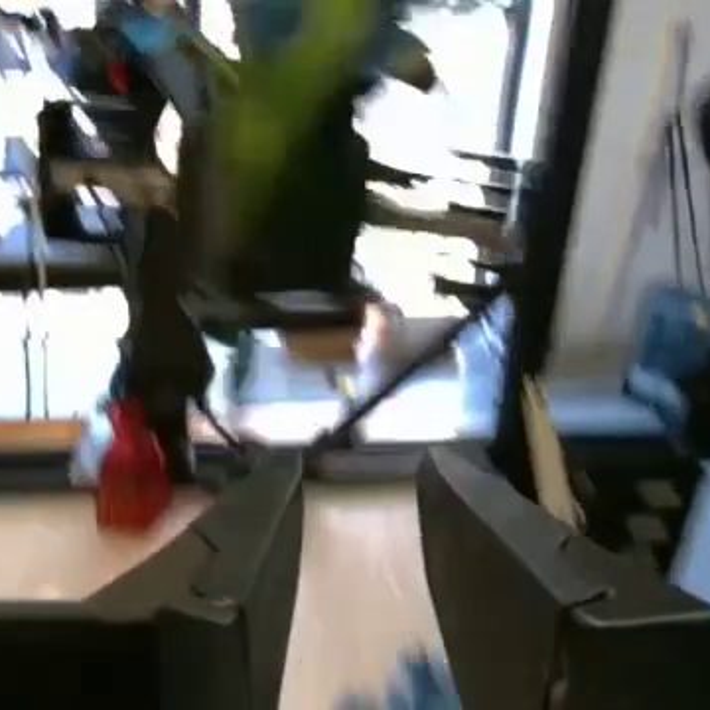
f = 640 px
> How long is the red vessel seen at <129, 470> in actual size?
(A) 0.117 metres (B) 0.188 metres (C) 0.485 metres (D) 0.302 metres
A
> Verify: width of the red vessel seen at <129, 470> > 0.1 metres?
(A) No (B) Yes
A
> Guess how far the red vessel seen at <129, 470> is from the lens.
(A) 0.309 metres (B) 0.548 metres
B
